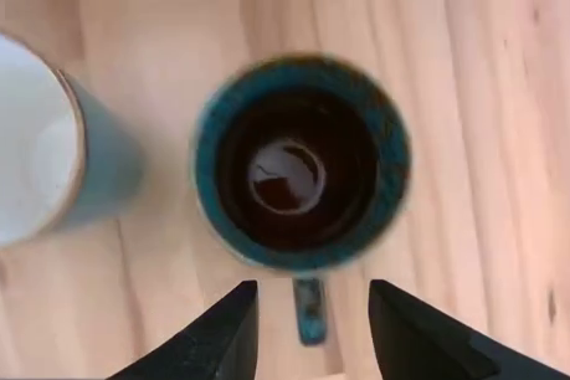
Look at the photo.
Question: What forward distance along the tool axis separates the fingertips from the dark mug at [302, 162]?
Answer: About 0.188 m.

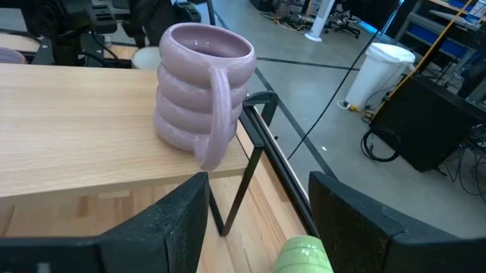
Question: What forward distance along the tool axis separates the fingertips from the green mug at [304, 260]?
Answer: About 0.131 m.

